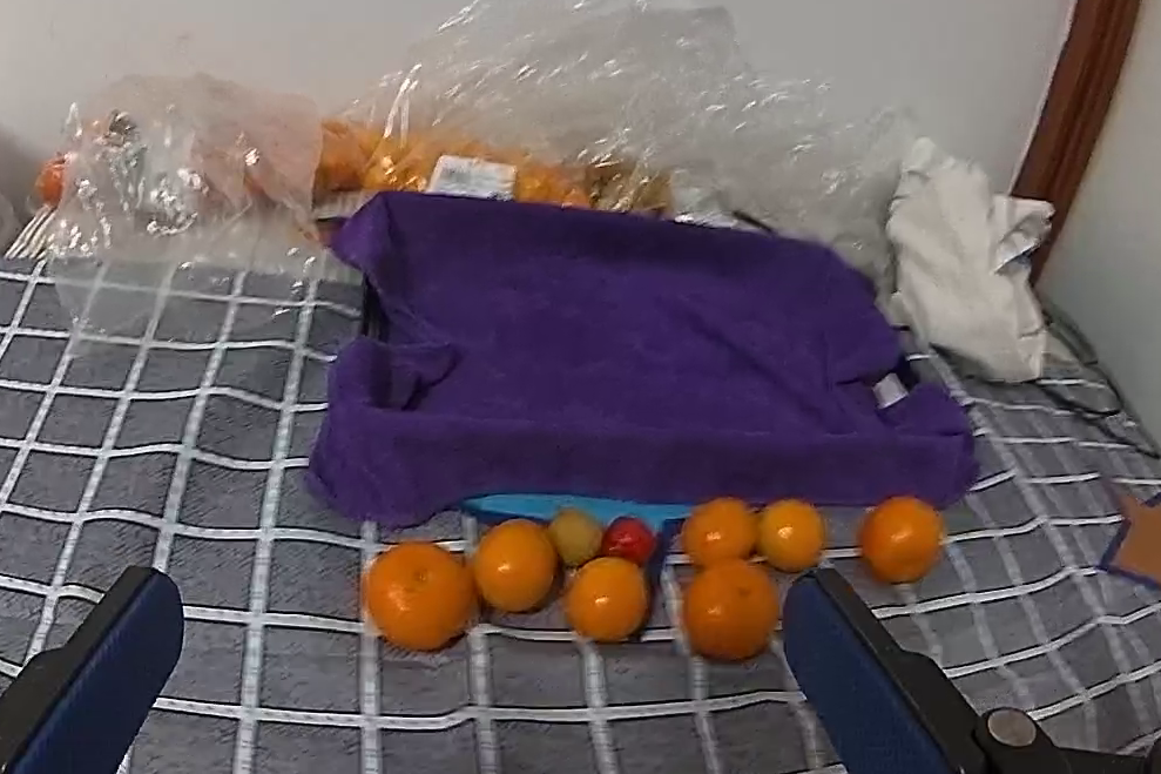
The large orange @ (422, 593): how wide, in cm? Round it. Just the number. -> 4
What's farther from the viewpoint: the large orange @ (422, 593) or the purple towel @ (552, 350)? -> purple towel
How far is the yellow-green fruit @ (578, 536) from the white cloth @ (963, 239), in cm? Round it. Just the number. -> 40
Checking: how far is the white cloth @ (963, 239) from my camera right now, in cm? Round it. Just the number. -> 45
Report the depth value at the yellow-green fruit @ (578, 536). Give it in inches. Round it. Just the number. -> 11
